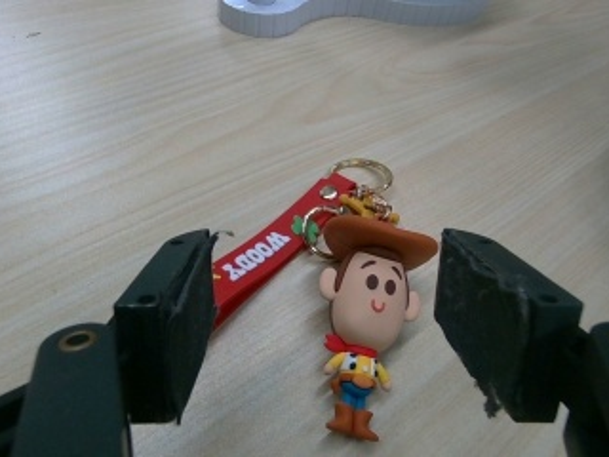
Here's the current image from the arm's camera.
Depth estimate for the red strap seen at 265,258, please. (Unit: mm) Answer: The red strap seen at 265,258 sits 155mm from the camera.
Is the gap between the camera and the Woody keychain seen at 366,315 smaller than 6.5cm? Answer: No.
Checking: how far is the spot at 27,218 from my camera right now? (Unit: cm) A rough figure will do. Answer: From the lens, the spot at 27,218 is about 16cm away.
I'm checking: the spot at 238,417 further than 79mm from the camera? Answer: Yes.
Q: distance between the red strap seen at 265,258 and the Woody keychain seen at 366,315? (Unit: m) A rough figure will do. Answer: The real-world distance between the red strap seen at 265,258 and the Woody keychain seen at 366,315 is approximately 0.04m.
